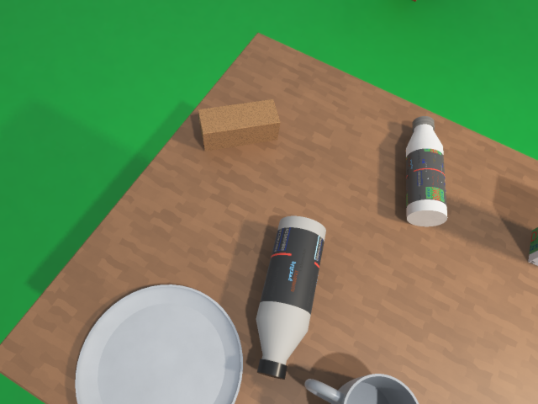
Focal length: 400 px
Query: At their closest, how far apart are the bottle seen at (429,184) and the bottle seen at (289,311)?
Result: 0.114 m
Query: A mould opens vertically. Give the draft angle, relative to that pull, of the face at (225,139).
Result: 0 deg
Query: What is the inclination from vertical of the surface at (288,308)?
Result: 87 deg
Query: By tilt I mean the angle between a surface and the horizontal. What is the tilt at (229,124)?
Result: 1 deg
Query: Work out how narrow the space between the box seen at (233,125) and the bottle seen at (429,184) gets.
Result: 0.182 m
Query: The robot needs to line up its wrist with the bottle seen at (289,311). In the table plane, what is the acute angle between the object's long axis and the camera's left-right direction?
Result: 77 deg
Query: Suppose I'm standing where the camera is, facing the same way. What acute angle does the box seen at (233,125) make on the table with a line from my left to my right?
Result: 14 deg
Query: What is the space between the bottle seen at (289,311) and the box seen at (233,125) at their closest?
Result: 0.137 m
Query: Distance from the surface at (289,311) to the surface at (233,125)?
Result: 0.256 m
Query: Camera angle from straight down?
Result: 26 deg
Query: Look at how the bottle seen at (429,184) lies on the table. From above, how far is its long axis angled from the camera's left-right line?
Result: 82 deg
